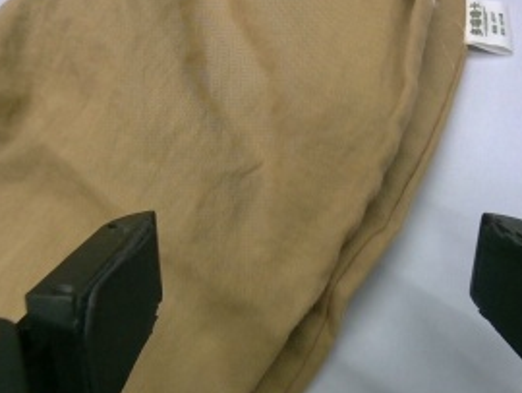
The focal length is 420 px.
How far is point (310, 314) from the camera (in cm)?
11.8
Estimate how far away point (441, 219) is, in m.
0.126
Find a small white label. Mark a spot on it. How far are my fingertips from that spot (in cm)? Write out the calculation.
Where the fingertips would meet: at (312, 243), depth ~ 11.2 cm
Small white label: at (486, 26), depth ~ 15.9 cm
Ahead = object depth - fingertip depth = 15.9 - 11.2 = 4.7 cm
Right of the fingertips ~ 7.0 cm
Down from the fingertips ~ -7.9 cm
Distance = sqrt(ahead**2 + right**2 + down**2) = sqrt(4.7**2 + 7.0**2 + (-7.9)**2) = 11.6 cm
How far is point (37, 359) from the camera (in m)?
0.061
